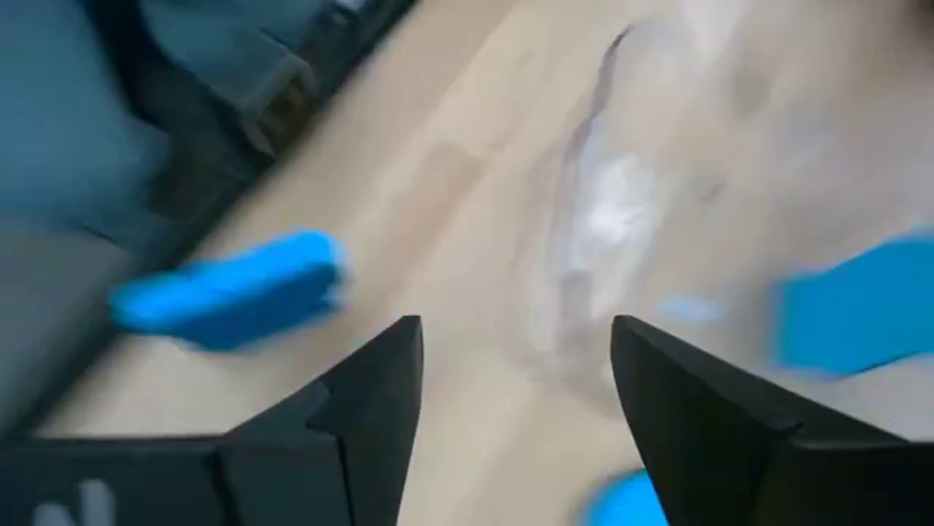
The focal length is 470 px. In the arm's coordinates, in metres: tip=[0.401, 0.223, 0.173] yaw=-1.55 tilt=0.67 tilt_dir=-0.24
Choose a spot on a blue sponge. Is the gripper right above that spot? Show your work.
Blue sponge: pixel (219, 304)
Going straight down, the gripper lands at: (428, 375)
Error right in the image ≈ -0.083 m
Error up in the image ≈ 0.018 m
Image right, in the arm's axes = (cos(yaw), sin(yaw)) = (cos(-1.55), sin(-1.55)) = (0.021, -1.000)
Image up, in the arm's axes = (-sin(yaw), cos(yaw)) = (1.000, 0.021)
Move = error right * image right + error up * image up = -0.083 * (0.021, -1.000) + 0.018 * (1.000, 0.021) = (0.016, 0.083) m
Target = tip + move = (0.401, 0.223) + (0.016, 0.083) = (0.417, 0.306) m
Distance to move = sqrt(0.016^2 + 0.083^2) = 0.085 m
Lined up (within 0.02 m)? 0.085 >= 0.02, so no
